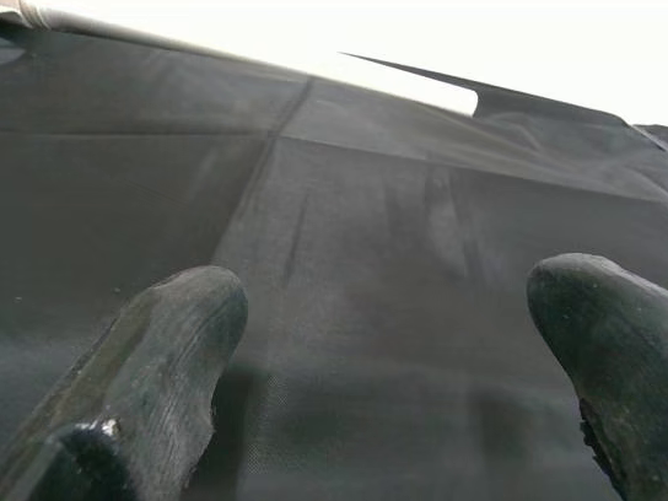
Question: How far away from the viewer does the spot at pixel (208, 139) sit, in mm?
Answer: Approx. 298 millimeters.

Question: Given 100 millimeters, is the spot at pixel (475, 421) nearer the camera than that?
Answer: No.

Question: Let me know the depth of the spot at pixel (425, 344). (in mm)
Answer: Approx. 176 millimeters.

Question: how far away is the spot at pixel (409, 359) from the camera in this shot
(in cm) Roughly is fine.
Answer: Approx. 17 centimeters.

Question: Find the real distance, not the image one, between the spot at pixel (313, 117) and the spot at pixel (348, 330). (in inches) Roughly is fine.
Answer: Approx. 9 inches.

